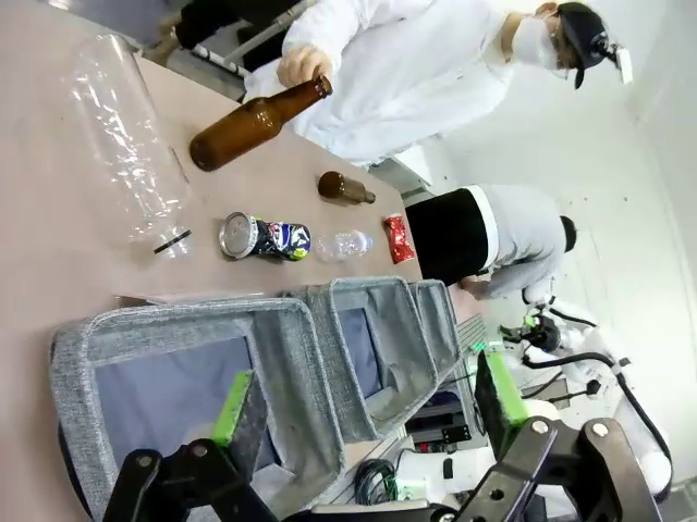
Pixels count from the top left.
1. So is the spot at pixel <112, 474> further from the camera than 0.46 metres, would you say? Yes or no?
no
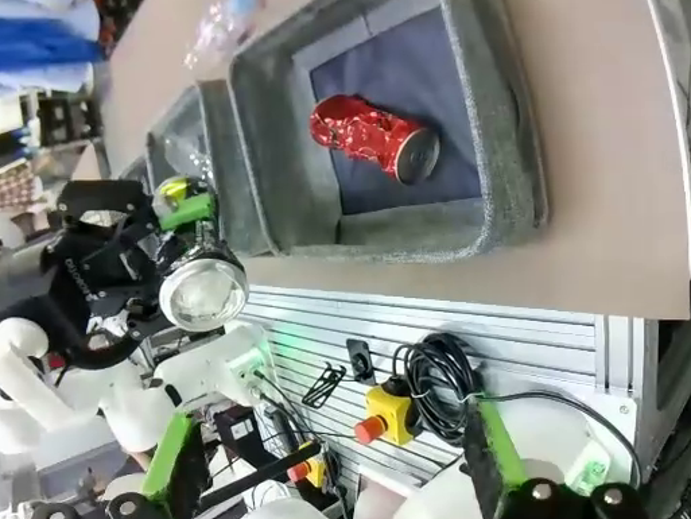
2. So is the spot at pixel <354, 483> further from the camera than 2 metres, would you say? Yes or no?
no
